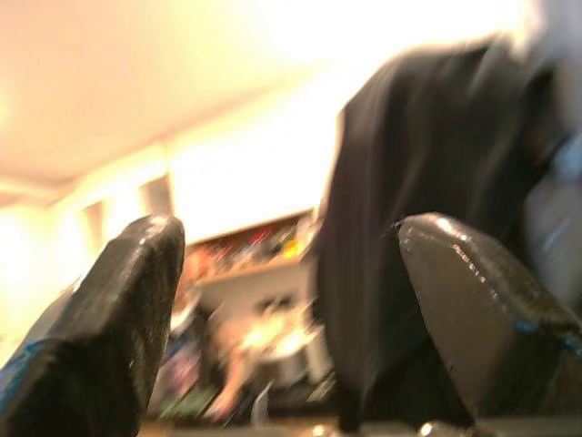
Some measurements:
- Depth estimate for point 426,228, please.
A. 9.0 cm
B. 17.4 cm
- A.
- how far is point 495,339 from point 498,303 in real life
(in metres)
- 0.006 m.
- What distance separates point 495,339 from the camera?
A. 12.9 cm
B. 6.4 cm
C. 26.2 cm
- B.
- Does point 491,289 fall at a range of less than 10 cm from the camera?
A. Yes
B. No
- A.
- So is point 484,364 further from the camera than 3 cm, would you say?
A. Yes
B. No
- A.
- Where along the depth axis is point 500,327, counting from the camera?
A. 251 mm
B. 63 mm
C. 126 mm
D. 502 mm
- B.
